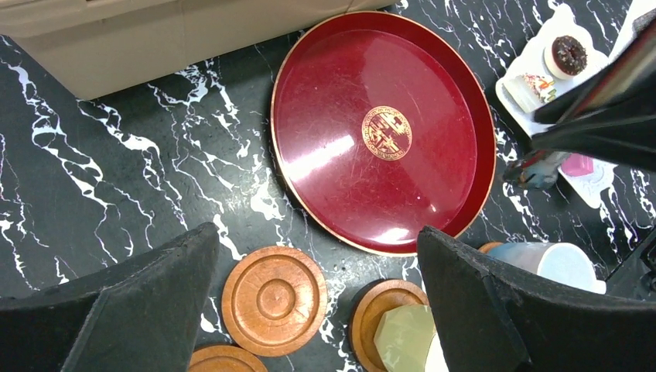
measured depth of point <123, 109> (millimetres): 331
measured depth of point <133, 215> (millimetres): 320
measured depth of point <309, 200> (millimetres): 374
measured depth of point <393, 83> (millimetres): 436
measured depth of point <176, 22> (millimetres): 264
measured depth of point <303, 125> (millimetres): 386
